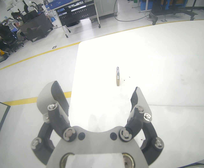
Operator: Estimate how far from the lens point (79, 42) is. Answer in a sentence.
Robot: The distance from the camera to point (79, 42) is 1977 mm.
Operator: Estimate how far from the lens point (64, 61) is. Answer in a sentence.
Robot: The distance from the camera to point (64, 61) is 1658 mm.
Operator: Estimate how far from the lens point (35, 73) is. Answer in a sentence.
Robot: The distance from the camera to point (35, 73) is 1696 mm.
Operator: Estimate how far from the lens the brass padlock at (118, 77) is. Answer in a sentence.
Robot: The distance from the camera to the brass padlock at (118, 77) is 239 mm.
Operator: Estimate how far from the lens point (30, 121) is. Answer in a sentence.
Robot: The distance from the camera to point (30, 121) is 1069 mm.
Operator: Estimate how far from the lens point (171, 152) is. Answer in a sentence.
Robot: The distance from the camera to point (171, 152) is 152 mm.
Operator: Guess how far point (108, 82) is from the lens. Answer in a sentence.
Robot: From the lens, point (108, 82) is about 287 mm away.
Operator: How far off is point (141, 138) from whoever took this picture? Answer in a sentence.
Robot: The range from the camera to point (141, 138) is 165 mm.
